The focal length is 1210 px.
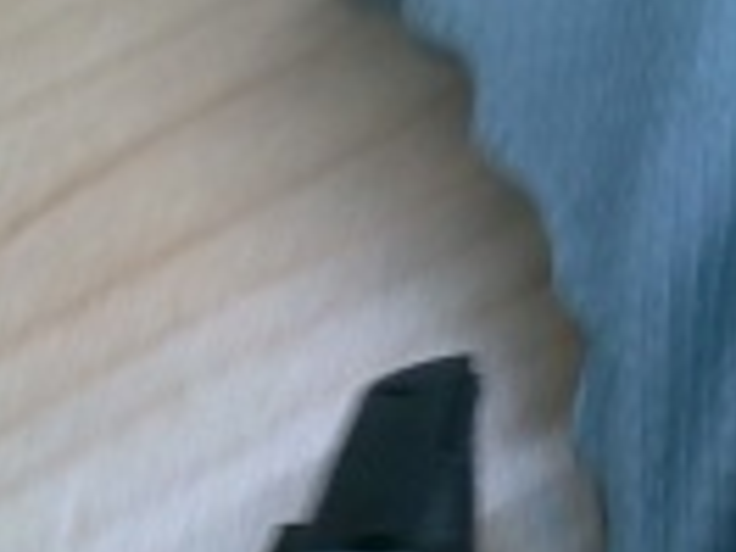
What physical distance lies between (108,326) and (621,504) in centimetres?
6.1

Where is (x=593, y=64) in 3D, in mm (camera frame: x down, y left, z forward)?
(-20, -21, 113)

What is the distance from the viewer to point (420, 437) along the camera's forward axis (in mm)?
86

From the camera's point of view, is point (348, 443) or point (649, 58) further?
point (649, 58)

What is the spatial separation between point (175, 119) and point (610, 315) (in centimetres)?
6.5

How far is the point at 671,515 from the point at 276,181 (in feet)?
0.208

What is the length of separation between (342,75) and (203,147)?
0.060 feet

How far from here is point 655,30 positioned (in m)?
0.117

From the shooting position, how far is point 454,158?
0.447ft

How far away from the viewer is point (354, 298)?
0.420 ft

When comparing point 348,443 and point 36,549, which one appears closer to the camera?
point 348,443

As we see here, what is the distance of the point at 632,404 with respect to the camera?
3.72 inches

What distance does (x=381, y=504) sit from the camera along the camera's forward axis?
0.077 meters

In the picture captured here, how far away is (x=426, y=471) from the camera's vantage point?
0.267 ft

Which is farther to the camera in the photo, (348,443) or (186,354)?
(186,354)

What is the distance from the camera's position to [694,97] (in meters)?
0.111

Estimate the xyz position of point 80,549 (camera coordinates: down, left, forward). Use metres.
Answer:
(0.026, 0.027, 0.117)

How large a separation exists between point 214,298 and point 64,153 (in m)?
0.027

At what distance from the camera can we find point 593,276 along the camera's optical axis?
0.331 feet

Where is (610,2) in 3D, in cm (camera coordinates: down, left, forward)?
(-2.6, -2.4, 11.7)

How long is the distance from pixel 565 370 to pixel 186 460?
3.8 centimetres
